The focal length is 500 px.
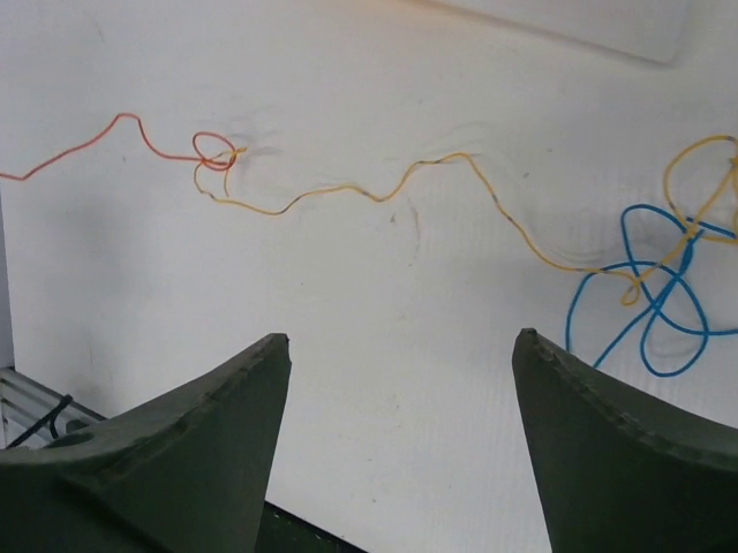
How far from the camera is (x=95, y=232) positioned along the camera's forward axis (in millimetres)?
509

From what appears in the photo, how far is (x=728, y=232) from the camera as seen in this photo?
20.2 cm

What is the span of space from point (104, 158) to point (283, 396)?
1.428ft

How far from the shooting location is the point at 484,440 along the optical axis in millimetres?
284

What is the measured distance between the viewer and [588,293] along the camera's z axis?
0.240 meters

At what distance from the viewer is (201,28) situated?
1.263 feet

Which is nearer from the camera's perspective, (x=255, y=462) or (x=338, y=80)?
(x=255, y=462)

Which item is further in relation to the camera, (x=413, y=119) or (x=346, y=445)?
(x=346, y=445)

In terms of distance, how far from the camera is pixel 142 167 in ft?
1.474

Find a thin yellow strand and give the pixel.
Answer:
(379, 199)

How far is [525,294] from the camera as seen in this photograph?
0.852 feet

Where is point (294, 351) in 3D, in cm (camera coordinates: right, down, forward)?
(-5.4, 5.4, 36.6)

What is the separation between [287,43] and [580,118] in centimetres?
20.4

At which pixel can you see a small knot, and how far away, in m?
(216,150), 0.389 m

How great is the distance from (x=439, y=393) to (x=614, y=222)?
0.459 feet

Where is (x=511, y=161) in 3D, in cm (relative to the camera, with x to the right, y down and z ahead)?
(7.4, -6.1, 25.5)

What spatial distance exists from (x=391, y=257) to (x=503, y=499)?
15.7cm

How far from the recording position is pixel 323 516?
369mm

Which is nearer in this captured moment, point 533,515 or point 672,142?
point 672,142
